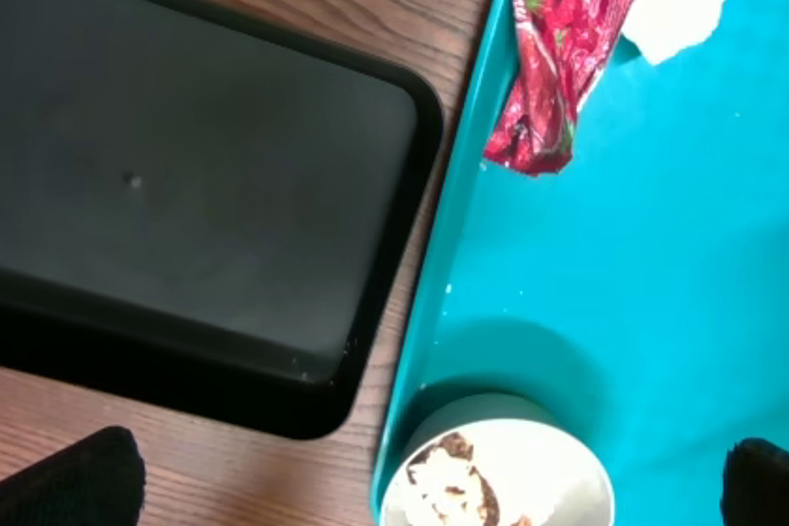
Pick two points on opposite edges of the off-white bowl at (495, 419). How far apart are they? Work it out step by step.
Physical size ≈ 11.9 cm
Opposite edges: (387, 488), (611, 488)
Size in pixels = 611 − 387 = 224 px
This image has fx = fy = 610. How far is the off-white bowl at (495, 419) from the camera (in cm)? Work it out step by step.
Depth = focal length × physical size / size in pixels = 610 × 11.9 / 224 = 32.4 cm
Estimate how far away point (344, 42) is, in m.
0.286
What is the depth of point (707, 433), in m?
0.362
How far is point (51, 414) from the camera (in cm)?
33.3
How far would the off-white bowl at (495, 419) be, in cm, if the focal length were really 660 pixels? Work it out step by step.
Depth = focal length × physical size / size in pixels = 660 × 11.9 / 224 = 35.1 cm
